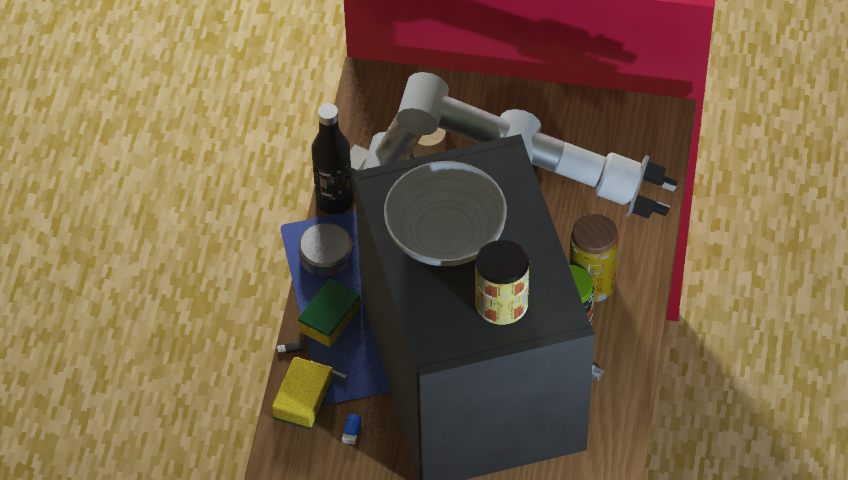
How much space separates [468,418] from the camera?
3.764 m

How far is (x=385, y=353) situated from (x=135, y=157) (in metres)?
1.384

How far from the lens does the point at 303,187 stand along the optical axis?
16.875 feet

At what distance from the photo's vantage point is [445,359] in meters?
3.651

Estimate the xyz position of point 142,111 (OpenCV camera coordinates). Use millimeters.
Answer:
(-563, -257, 5257)

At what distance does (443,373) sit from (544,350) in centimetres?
14.6

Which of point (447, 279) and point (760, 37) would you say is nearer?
point (447, 279)

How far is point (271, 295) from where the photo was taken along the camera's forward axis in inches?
196.81

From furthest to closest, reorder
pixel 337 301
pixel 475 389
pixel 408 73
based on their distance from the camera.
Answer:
pixel 408 73, pixel 337 301, pixel 475 389

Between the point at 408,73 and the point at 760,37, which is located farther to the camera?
the point at 760,37

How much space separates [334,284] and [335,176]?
172 mm

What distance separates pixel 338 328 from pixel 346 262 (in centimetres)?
12.4

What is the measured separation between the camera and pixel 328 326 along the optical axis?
4.022m

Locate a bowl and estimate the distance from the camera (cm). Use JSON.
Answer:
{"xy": [444, 212], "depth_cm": 379.0}

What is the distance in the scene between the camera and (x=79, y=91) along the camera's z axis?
5.289m

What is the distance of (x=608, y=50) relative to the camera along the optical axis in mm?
4332

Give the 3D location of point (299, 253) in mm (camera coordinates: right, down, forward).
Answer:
(-195, 21, 4112)

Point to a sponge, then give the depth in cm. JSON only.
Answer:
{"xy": [329, 312], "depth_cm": 403.7}

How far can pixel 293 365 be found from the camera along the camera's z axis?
3984 mm
